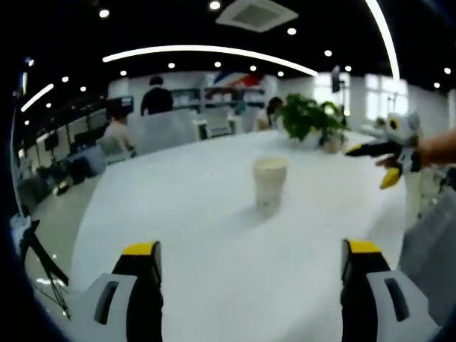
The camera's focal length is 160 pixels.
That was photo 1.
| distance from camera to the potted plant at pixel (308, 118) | 680 millimetres |
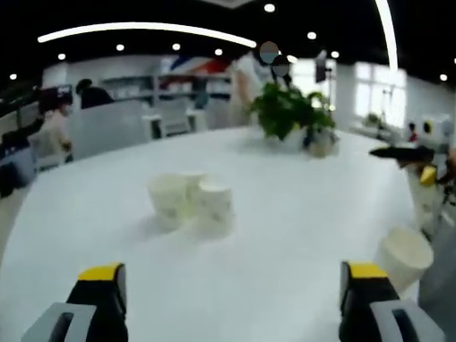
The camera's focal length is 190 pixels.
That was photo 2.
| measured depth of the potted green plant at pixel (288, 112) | 700 millimetres |
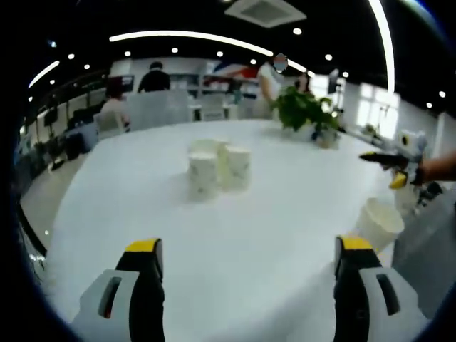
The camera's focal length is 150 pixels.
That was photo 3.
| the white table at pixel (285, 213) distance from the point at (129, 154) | 560 millimetres |
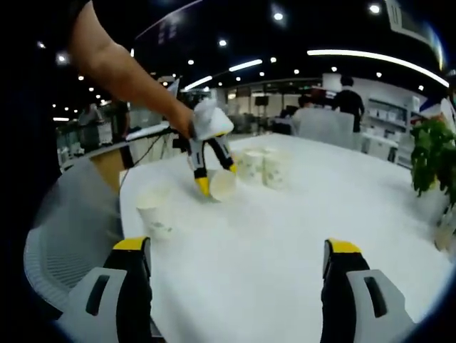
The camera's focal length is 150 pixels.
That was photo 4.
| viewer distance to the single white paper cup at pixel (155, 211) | 204 millimetres |
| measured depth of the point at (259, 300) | 136 millimetres |
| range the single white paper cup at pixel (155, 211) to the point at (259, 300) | 193 millimetres |
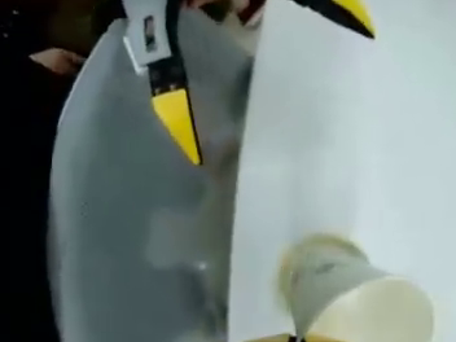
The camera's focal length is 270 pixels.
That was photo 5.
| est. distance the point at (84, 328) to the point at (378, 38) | 457 millimetres |
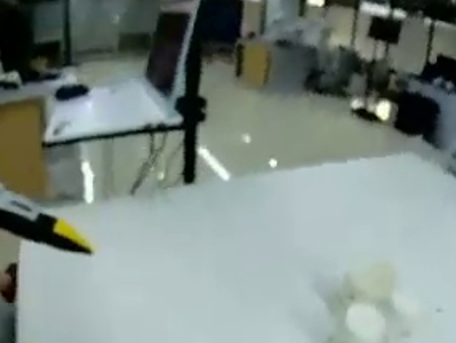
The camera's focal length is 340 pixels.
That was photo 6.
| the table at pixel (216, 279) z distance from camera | 478 millimetres |
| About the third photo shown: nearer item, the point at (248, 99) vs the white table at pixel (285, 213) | The white table at pixel (285, 213) |
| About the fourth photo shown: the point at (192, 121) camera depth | 297 millimetres |
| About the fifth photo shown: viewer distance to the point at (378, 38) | 298 millimetres |
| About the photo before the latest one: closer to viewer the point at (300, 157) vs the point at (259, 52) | The point at (300, 157) |
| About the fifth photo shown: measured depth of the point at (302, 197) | 274 millimetres |
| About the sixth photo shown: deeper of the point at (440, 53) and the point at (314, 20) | The point at (314, 20) |
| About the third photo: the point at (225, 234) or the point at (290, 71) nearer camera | The point at (225, 234) |
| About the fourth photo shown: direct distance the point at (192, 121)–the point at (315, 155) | 621 millimetres |
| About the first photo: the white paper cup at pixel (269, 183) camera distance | 296 millimetres |
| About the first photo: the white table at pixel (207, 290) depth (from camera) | 178 millimetres |
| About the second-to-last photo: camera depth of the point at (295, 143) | 290 millimetres |
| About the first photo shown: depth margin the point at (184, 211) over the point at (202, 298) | 203 millimetres |
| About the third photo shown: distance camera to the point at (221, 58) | 4267 millimetres |
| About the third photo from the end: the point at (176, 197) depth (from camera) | 367 millimetres |
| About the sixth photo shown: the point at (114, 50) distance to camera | 5833 millimetres |
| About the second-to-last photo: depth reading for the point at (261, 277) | 266 millimetres |
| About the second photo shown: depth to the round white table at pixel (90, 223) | 313 millimetres |
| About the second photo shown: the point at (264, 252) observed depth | 269 millimetres |
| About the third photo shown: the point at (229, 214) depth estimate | 254 millimetres |
